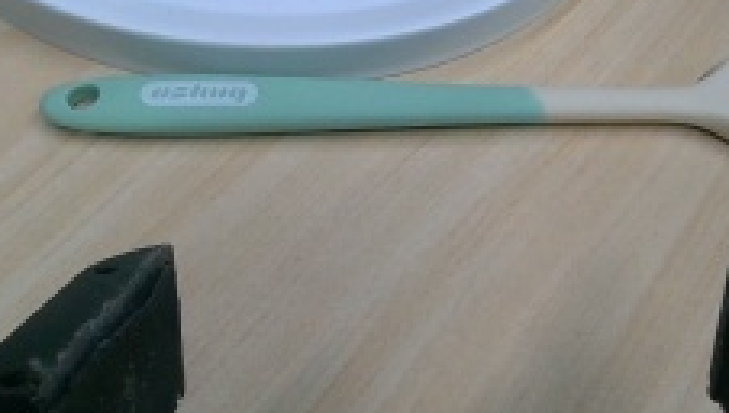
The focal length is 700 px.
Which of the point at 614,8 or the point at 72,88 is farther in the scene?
the point at 614,8

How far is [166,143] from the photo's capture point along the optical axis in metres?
0.15

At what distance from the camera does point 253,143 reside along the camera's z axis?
0.512 ft

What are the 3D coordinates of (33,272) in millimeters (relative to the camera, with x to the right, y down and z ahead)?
(-64, 13, 136)

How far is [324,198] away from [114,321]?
77mm

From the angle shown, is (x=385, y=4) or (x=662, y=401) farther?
(x=385, y=4)

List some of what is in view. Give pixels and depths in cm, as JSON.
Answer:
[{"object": "basting brush", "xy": [479, 101], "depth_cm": 15.9}]

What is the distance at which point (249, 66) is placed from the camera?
0.16m

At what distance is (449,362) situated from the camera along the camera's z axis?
0.13 m

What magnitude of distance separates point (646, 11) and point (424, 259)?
0.10 m

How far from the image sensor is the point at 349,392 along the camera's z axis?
0.13 metres

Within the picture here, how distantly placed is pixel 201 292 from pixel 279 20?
2.59 inches

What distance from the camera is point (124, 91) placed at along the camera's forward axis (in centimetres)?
15.2

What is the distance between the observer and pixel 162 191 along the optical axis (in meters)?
0.15

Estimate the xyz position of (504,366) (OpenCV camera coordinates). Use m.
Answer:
(0.027, 0.030, 0.132)

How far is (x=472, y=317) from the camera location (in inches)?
5.38

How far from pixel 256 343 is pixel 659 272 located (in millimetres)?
84

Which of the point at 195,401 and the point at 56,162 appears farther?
the point at 56,162
